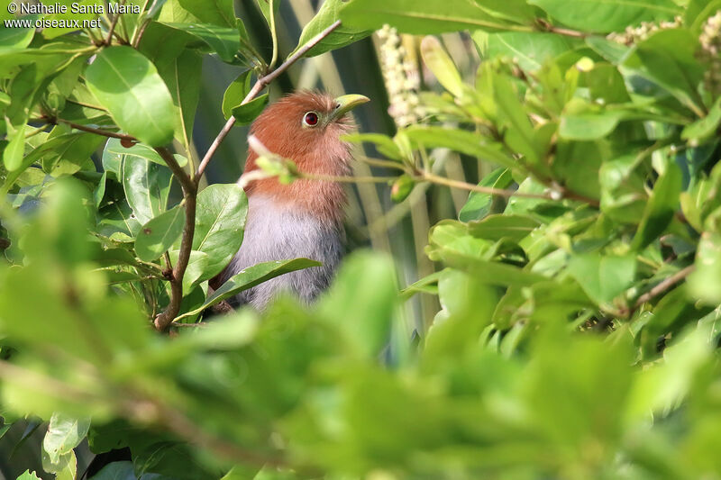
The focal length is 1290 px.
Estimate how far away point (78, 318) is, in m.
0.500
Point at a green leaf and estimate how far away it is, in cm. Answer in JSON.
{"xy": [251, 280], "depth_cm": 82.7}
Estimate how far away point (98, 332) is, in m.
0.505
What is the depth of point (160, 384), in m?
0.511
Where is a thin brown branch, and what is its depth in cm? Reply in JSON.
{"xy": [185, 242], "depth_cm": 79.7}
